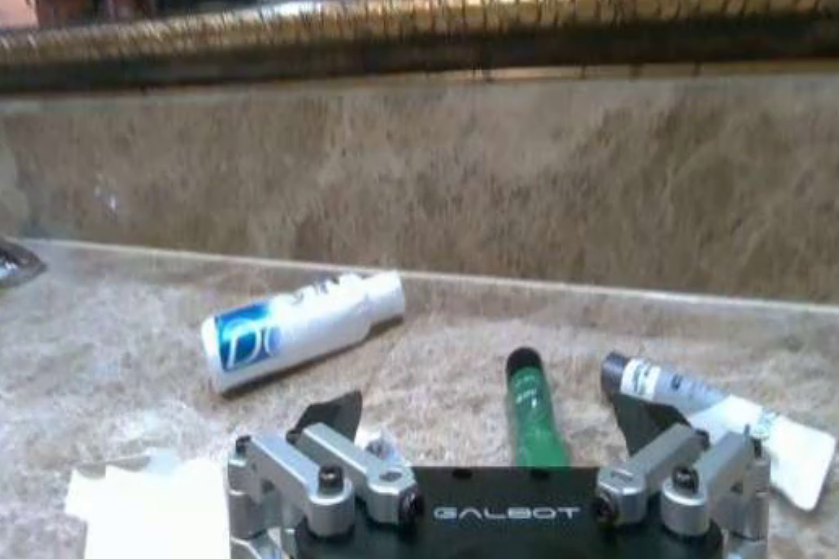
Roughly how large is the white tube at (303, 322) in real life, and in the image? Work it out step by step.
Physical size: about 13.6 cm
Opposite edges: (207, 358), (401, 287)
Size in pixels = sqrt((401 - 207)^2 + (358 - 287)^2) = 207 px
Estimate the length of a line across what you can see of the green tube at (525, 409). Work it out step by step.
Physical size: about 2.2 cm
Opposite edges: (509, 412), (549, 406)
Size in pixels = sqrt((549 - 509)^2 + (412 - 406)^2) = 40 px
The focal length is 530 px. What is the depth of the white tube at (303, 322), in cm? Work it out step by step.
Distance from the camera = focal length * physical size / size in pixels = 530 * 13.6 / 207 = 34.8 cm
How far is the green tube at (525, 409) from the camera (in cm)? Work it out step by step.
Distance from the camera = focal length * physical size / size in pixels = 530 * 2.2 / 40 = 29.1 cm
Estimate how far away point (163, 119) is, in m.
0.507
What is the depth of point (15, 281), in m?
0.537
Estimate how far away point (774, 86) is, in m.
0.335
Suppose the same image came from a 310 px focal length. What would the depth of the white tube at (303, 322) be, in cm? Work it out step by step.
Distance from the camera = focal length * physical size / size in pixels = 310 * 13.6 / 207 = 20.4 cm
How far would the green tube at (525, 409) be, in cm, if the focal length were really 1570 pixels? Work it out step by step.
Distance from the camera = focal length * physical size / size in pixels = 1570 * 2.2 / 40 = 86.4 cm
